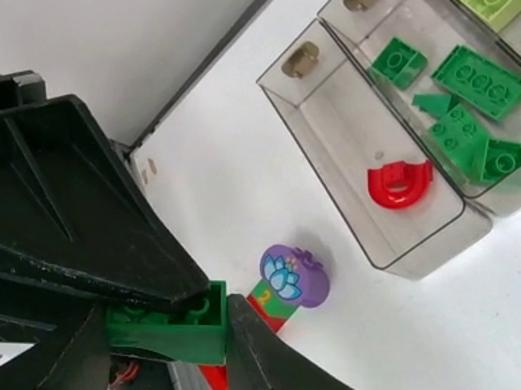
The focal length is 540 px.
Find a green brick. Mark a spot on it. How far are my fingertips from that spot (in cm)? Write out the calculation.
Where the fingertips would meet: pixel (169, 305), depth ≈ 14.9 cm
Green brick: pixel (399, 62), depth ≈ 45.0 cm
Ahead = object depth − fingertip depth = 45.0 − 14.9 = 30.1 cm
Right of the fingertips ≈ 18.4 cm
Down from the fingertips ≈ -16.6 cm
Straight-line distance = √(ahead² + right² + down²) = √(30.1² + 18.4² + (-16.6)²) = 39.0 cm
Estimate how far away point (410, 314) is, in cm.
42.4
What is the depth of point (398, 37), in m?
0.481
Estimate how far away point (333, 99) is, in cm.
52.1
